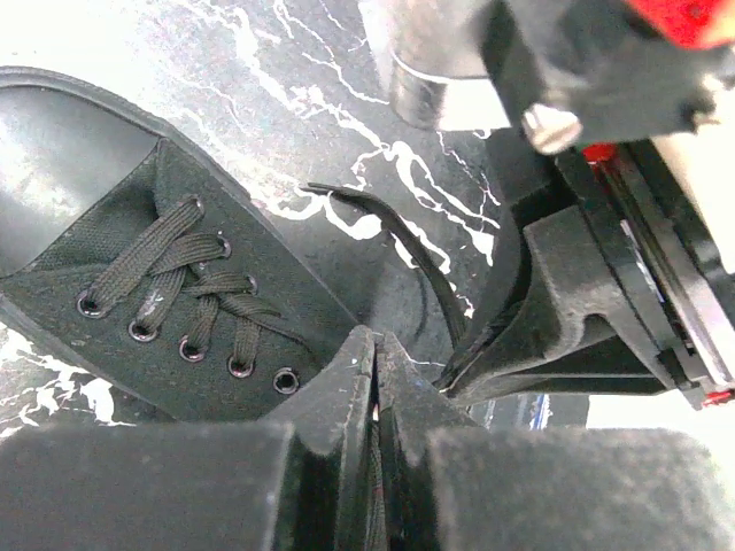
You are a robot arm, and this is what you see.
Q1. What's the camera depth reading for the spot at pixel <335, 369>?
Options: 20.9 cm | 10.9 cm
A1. 10.9 cm

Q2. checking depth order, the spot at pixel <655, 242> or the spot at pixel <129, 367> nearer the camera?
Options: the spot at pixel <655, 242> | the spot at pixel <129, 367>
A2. the spot at pixel <655, 242>

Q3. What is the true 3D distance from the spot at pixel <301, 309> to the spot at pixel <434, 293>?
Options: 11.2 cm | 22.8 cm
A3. 11.2 cm

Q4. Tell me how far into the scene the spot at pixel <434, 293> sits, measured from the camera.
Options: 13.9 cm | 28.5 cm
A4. 28.5 cm

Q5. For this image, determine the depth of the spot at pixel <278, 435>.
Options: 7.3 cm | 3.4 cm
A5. 3.4 cm

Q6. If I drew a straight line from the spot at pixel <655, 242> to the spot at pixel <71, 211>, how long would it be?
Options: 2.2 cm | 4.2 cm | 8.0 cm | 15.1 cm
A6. 15.1 cm

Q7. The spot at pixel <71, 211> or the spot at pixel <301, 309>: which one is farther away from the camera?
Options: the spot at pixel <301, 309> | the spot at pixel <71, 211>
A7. the spot at pixel <301, 309>

